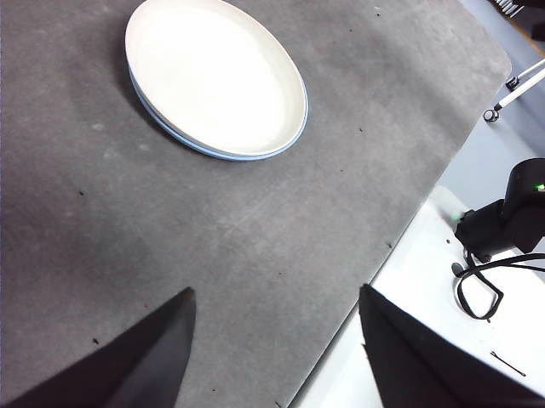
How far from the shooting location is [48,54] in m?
0.369

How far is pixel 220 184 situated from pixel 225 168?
20 mm

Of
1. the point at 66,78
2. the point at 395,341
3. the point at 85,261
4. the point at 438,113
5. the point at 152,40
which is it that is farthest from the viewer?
the point at 438,113

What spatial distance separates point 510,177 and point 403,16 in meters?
0.388

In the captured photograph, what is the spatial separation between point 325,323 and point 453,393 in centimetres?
32.6

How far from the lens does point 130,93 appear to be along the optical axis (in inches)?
15.45

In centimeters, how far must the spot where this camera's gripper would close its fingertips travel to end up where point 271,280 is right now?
25.7

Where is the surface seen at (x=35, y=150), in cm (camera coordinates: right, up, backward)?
(-20.6, 4.6, -32.8)

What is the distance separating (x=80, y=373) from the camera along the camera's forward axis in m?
0.076

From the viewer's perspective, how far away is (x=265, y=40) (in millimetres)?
484

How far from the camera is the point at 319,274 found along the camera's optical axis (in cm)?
40.3

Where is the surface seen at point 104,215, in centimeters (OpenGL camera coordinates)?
(-14.9, -0.9, -33.2)

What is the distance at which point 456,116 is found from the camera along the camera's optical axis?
63.6 cm

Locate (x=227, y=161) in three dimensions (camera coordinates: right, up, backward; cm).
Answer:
(-5.4, 4.6, -41.1)

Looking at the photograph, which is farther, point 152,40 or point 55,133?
point 152,40

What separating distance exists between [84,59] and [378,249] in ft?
1.218

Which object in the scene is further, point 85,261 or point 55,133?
point 55,133

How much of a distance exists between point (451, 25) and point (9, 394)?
2.851ft

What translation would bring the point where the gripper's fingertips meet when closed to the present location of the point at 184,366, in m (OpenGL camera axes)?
(-0.028, -0.016, 0.014)

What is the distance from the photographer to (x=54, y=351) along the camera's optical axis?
0.279m

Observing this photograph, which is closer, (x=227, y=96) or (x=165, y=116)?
(x=165, y=116)

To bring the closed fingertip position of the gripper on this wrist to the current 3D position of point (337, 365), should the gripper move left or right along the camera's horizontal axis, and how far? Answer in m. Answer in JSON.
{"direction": "right", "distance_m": 0.055}

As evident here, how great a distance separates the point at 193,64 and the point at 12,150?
20.4 cm

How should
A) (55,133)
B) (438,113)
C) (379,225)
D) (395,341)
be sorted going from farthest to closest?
1. (438,113)
2. (379,225)
3. (55,133)
4. (395,341)

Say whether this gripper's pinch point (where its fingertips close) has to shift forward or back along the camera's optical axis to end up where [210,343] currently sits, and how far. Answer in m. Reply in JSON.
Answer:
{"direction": "forward", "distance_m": 0.205}

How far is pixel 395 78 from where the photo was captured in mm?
605

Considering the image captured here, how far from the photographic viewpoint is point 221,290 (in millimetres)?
351
